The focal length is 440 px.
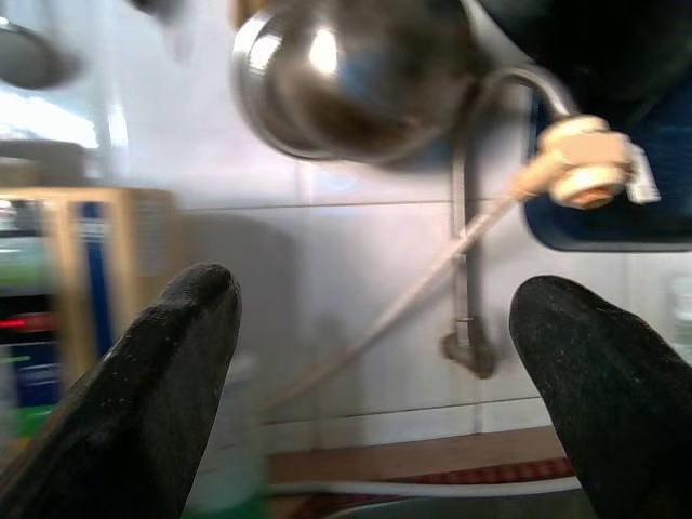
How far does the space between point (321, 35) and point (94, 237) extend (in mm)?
228

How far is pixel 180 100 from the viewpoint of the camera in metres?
0.442

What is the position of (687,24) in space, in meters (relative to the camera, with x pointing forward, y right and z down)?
(0.352, 0.279, -0.196)

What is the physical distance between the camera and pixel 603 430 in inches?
2.76

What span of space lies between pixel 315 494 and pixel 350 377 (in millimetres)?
125

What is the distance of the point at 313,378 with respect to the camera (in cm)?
47.6

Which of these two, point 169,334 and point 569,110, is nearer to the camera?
point 169,334

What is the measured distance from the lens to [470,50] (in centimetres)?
37.1

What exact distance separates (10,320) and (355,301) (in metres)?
0.310

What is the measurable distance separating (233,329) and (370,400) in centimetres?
42.7

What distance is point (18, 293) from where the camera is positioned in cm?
25.7

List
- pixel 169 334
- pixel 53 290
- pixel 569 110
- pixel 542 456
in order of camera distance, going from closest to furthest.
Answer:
pixel 169 334
pixel 53 290
pixel 569 110
pixel 542 456

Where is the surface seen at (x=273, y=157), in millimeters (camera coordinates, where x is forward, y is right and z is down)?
(464, -82, -112)

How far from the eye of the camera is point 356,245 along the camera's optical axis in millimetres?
484

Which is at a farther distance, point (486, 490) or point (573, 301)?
point (486, 490)

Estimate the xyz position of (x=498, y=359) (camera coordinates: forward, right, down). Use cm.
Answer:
(51.7, 18.1, 11.8)

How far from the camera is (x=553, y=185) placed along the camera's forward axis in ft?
1.015

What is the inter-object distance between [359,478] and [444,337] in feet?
0.582

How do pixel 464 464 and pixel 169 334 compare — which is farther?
pixel 464 464

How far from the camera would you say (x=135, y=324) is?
7.2 centimetres

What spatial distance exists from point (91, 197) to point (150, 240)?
0.042 m

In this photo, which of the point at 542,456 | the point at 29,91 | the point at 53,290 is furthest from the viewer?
the point at 542,456

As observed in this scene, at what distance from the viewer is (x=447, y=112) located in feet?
1.245
